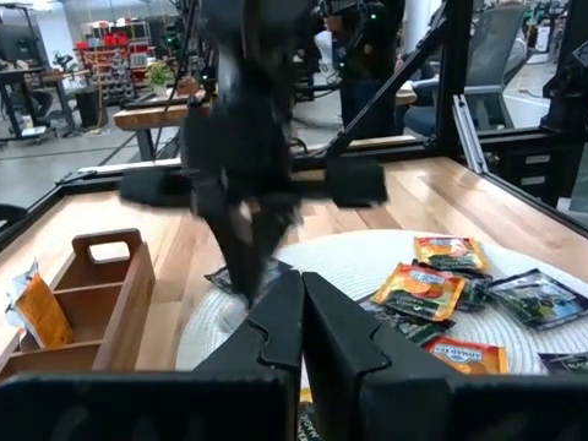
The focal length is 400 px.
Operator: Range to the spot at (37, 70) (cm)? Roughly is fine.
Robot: Approx. 373 centimetres
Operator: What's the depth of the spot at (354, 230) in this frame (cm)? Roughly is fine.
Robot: Approx. 51 centimetres
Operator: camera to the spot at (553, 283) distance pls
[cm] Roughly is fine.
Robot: Approx. 38 centimetres
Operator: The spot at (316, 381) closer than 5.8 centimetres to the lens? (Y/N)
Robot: N
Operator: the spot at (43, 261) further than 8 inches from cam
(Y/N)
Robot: Y
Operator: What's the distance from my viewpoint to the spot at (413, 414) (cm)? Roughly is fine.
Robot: Approx. 4 centimetres
